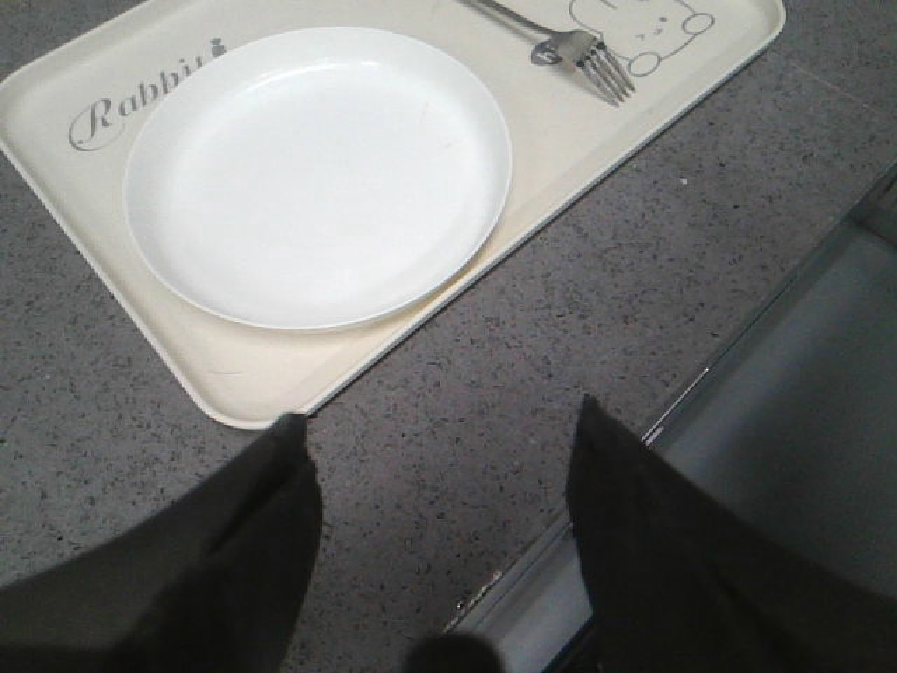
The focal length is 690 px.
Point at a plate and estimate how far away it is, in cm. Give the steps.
Position in the image: (318, 178)
Opposite edges: (125, 211), (509, 147)
Apparent size = sqrt((509 - 125)^2 + (211 - 147)^2) = 389 px
Actual size: about 18.3 cm
Depth = focal length * actual size / apparent size = 690 * 18.3 / 389 = 32.5 cm
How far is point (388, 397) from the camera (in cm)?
29.3
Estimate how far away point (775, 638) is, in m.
0.064
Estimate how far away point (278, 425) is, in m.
0.112
